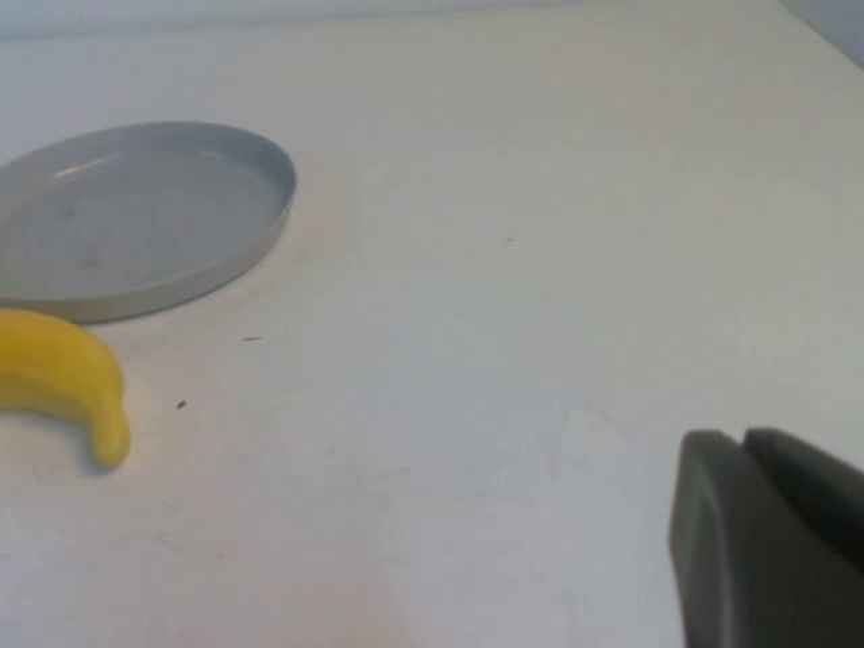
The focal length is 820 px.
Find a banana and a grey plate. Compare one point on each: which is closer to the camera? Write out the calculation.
Banana: pixel (58, 370), depth ≈ 32.9 cm
Grey plate: pixel (127, 222), depth ≈ 46.7 cm
Compare the depths: 32.9 < 46.7
Answer: banana
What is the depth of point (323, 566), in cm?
28.2
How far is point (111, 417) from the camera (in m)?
0.321
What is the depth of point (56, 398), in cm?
33.3
